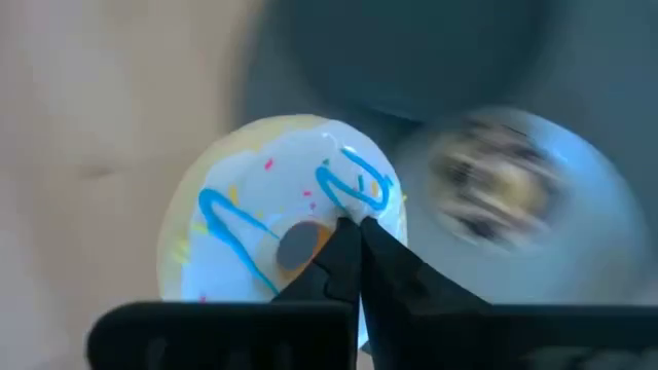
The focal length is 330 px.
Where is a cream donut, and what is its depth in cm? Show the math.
Position in the image: (295, 173)
Edge pixels: (159, 253), (386, 159)
Apparent span = √((386 − 159)² + (253 − 159)²) = 246 px
Physical span ≈ 8.0 cm
Distance from the camera = focal length × physical span / apparent span = 330 × 8.0 / 246 = 10.7 cm
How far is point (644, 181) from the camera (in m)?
0.27
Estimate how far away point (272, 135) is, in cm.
10.2
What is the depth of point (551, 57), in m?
0.26
